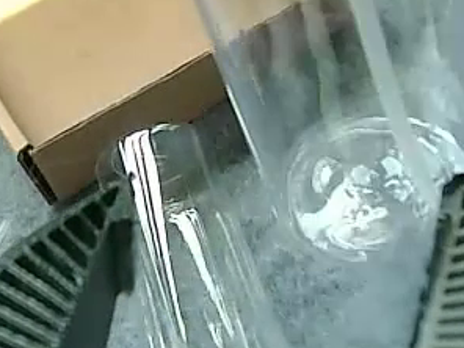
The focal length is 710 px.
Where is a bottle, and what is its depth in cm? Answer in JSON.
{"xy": [213, 336], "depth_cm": 23.2}
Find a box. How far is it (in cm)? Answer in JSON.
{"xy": [79, 41], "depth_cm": 30.5}
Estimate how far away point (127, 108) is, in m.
0.243
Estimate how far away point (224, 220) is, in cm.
25.2
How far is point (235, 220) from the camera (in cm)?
25.2
